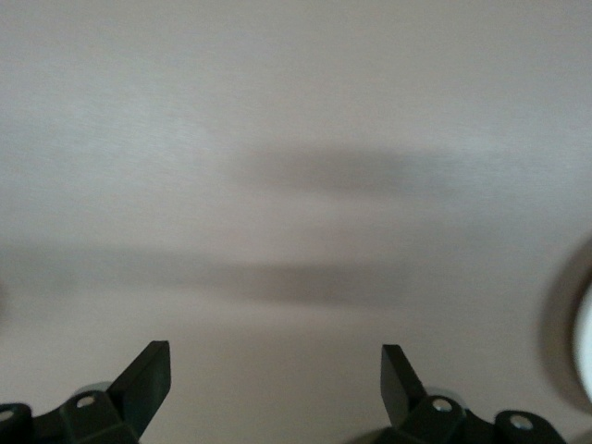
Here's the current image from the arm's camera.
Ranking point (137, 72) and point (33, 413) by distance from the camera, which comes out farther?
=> That would be point (33, 413).
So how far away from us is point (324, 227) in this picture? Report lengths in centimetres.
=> About 27.1 cm.
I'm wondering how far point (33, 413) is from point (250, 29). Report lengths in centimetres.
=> I'd say 33.1 cm.
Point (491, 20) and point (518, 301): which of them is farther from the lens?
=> The more distant is point (518, 301).
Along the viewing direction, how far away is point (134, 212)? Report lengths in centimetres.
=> 25.7 cm.
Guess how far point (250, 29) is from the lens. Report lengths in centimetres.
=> I'd estimate 24.1 cm.
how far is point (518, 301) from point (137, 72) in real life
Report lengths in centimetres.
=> About 34.0 cm.
